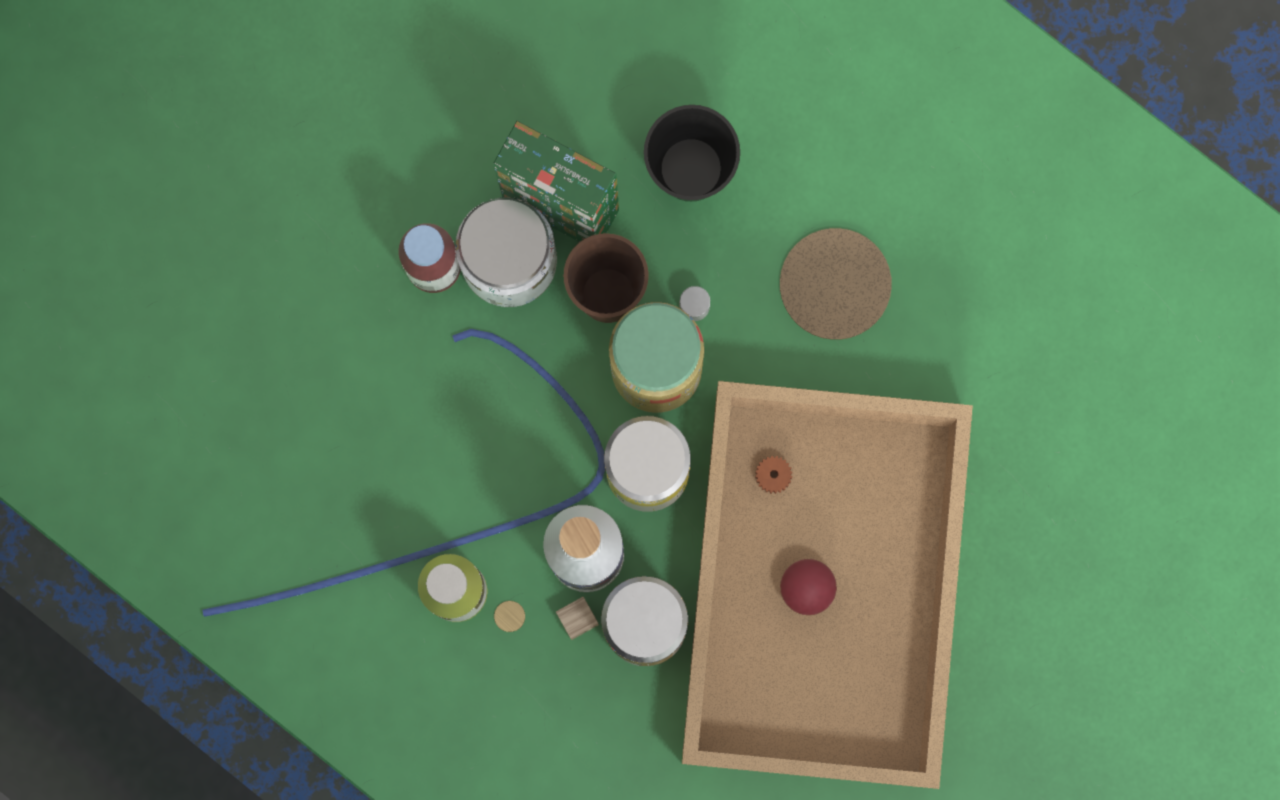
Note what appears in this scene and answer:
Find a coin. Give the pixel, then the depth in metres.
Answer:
(509, 616), 2.698 metres

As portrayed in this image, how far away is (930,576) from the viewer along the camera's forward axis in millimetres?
2698

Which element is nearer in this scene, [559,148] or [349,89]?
[559,148]

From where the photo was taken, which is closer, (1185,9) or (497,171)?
(497,171)

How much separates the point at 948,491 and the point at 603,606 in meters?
0.294

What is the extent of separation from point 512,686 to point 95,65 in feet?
2.002

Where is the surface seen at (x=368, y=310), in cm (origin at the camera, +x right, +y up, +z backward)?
(-22.0, 7.2, -272.5)

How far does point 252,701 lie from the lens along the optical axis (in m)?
2.694

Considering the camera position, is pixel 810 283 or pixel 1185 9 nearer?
pixel 810 283

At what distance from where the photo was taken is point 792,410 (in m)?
2.701

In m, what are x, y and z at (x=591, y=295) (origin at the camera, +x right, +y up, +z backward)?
(-0.039, 0.084, -2.722)

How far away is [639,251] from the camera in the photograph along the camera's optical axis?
8.581 feet

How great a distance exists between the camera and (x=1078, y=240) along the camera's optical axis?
8.950 ft

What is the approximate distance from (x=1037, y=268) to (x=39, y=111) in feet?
2.696

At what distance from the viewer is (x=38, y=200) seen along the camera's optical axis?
2.736 metres

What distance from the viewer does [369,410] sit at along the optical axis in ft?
8.914

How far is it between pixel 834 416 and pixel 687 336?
0.197 m

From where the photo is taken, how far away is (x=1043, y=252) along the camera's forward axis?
8.947ft
